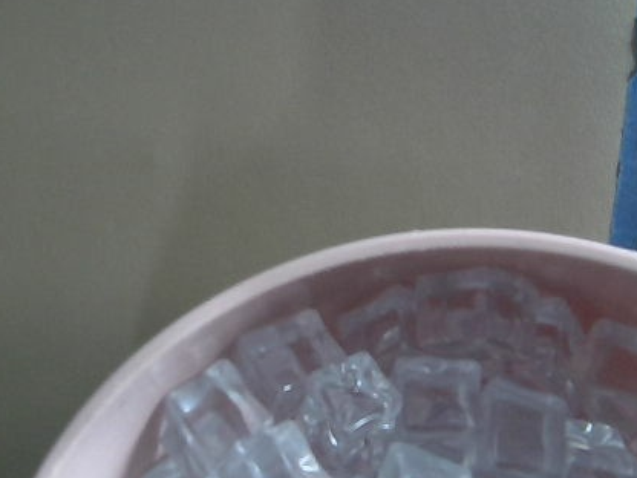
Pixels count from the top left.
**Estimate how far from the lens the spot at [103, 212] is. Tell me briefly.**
The z-distance from the camera to the spot at [103, 212] is 242 millimetres.

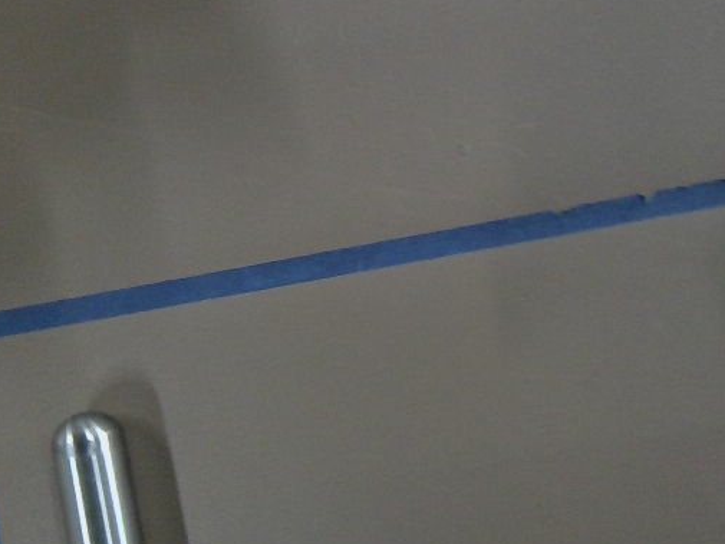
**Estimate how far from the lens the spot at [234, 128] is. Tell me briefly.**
The z-distance from the camera to the spot at [234, 128] is 253 millimetres.

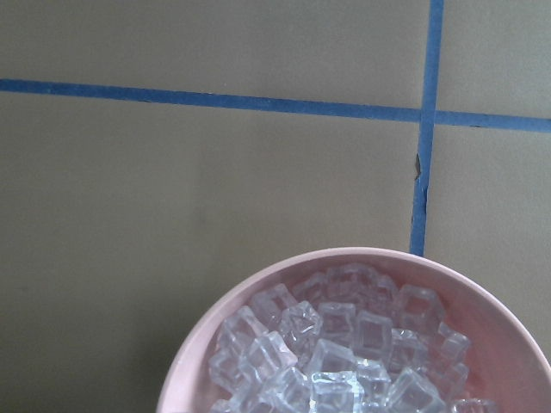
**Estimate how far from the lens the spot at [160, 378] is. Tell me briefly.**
The z-distance from the camera to the spot at [160, 378] is 296 millimetres.

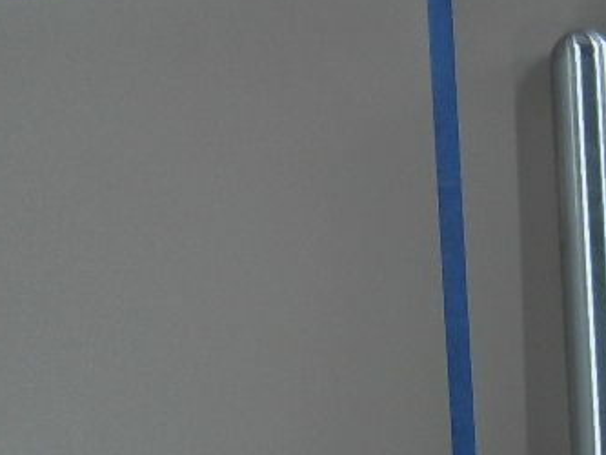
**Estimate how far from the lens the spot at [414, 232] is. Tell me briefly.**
The z-distance from the camera to the spot at [414, 232] is 345 millimetres.

